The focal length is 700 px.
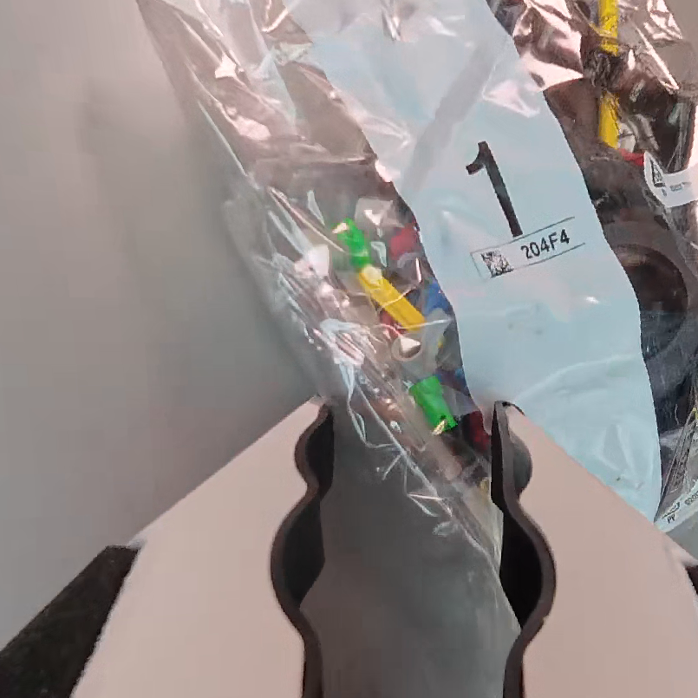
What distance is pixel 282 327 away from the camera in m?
0.16

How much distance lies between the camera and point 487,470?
0.14 metres

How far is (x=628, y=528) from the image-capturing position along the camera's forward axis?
0.306ft

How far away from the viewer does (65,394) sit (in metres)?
0.14

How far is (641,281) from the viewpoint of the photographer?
16.3 centimetres

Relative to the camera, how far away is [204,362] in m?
0.15

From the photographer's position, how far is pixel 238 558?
0.09 meters

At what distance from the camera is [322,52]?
0.16 metres

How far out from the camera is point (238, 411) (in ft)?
0.50
